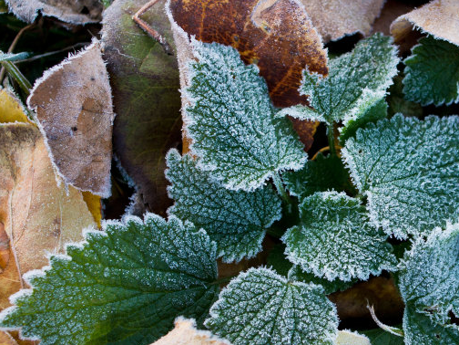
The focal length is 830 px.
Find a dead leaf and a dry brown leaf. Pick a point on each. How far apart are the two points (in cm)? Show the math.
Dead leaf: pixel (143, 87), depth ≈ 21.5 cm
Dry brown leaf: pixel (78, 119), depth ≈ 20.2 cm
Gap across the image ≈ 1.7 cm
Depth gap = 21.5 − 20.2 = 1.3 cm
Total distance = √(gap across the image² + depth gap²) = √(1.7² + 1.3²) = 2.1 cm
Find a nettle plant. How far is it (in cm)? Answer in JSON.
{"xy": [312, 220], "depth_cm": 20.4}
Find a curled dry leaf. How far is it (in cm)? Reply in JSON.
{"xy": [249, 28], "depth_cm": 20.6}
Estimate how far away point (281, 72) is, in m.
0.21
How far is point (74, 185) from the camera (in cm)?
20.1
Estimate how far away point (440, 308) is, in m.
0.20
